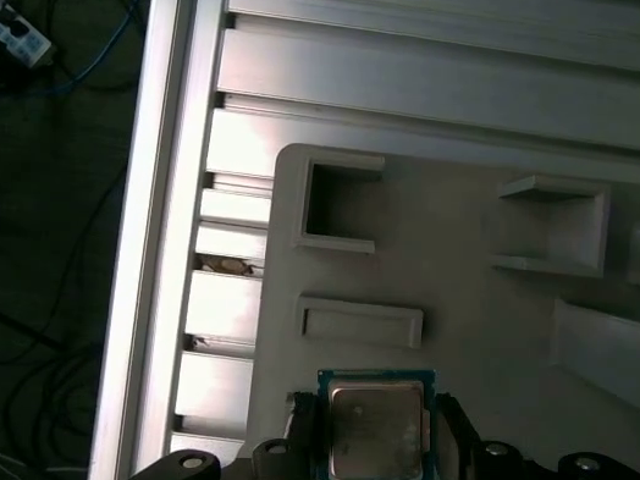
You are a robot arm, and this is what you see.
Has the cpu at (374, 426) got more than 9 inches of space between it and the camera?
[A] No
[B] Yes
A
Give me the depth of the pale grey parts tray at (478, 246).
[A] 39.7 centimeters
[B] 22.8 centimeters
B
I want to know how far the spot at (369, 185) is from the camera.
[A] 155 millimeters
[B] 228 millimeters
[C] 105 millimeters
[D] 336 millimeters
B
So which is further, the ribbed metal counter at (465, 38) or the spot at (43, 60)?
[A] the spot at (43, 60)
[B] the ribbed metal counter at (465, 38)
A
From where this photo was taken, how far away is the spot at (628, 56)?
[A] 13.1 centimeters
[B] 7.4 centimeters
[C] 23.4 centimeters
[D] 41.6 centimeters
C
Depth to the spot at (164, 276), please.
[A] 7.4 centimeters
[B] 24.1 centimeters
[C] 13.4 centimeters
B
